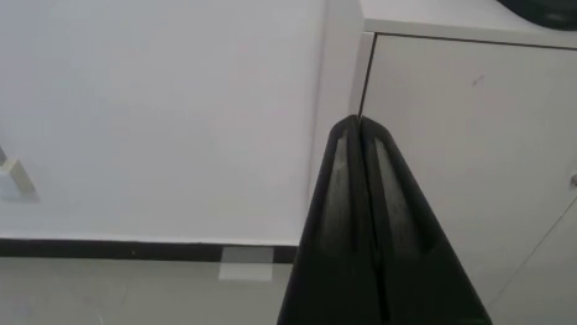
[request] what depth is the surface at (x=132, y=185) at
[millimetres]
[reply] 875
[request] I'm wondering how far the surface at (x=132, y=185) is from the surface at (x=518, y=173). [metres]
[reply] 0.740
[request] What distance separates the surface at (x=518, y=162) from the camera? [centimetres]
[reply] 39.3
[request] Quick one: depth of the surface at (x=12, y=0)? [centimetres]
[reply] 60.7
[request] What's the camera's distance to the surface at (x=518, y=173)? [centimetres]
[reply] 40.4
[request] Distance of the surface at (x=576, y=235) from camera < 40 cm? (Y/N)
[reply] N
